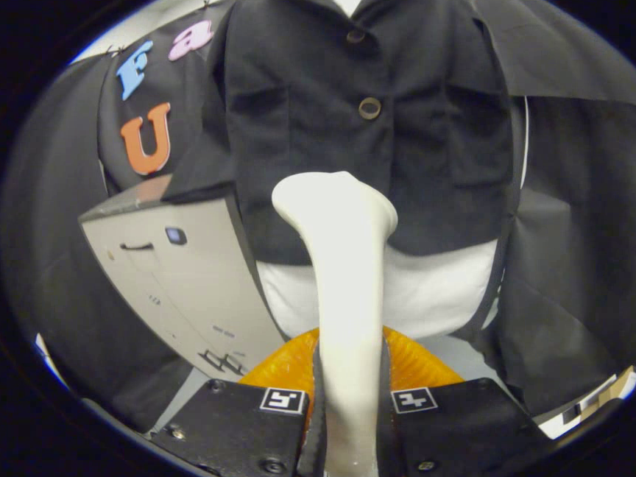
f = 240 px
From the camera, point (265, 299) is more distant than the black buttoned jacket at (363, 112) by 178mm.
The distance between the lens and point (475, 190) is 224mm.
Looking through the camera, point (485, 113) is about 183mm away.
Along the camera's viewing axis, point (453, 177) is 224mm out.
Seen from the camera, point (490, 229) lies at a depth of 239mm.
